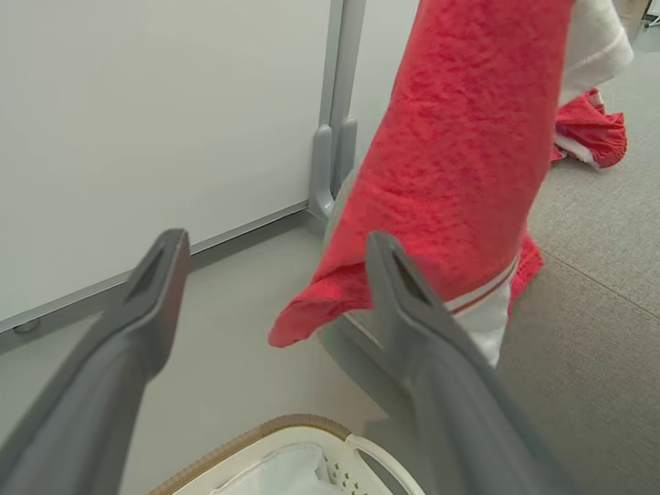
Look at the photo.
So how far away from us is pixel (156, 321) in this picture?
Its depth is about 8.0 cm.
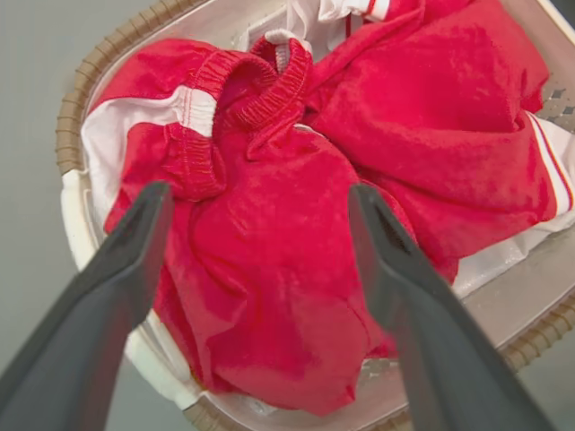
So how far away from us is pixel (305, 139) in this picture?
Its depth is about 24.4 cm.
